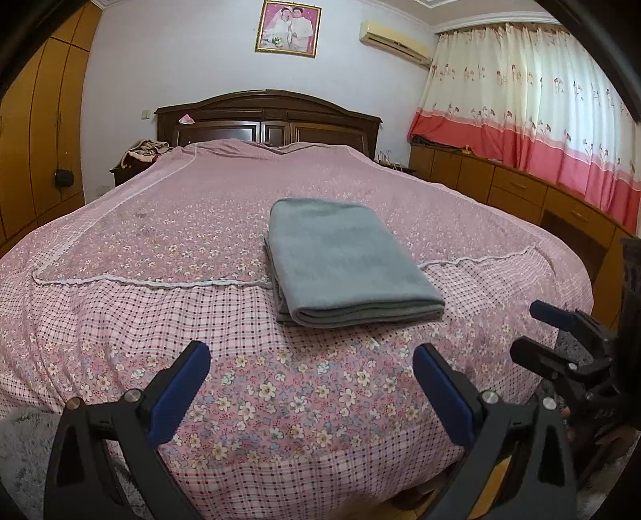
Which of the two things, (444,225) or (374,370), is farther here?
(444,225)

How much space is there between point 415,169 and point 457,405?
301.2 cm

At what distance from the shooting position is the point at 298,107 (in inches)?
78.08

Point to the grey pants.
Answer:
(341, 260)

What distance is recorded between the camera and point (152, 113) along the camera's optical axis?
1.608 m

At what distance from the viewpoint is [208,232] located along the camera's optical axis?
332mm

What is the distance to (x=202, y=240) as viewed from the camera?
12.07 inches

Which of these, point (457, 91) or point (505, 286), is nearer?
point (505, 286)

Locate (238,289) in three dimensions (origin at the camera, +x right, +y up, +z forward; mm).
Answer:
(-67, -15, 225)

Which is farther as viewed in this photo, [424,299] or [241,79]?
[241,79]

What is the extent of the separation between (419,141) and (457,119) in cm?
56.6

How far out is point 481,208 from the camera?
0.724 metres

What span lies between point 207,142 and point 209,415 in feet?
6.673

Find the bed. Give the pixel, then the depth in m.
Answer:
(140, 320), 0.174 m

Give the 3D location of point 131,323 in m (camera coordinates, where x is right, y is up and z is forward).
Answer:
(-0.154, -0.044, 0.168)

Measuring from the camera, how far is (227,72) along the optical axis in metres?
1.645

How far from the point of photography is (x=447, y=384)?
0.071 metres

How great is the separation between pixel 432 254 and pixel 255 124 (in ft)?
7.281

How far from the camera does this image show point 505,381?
0.511 feet
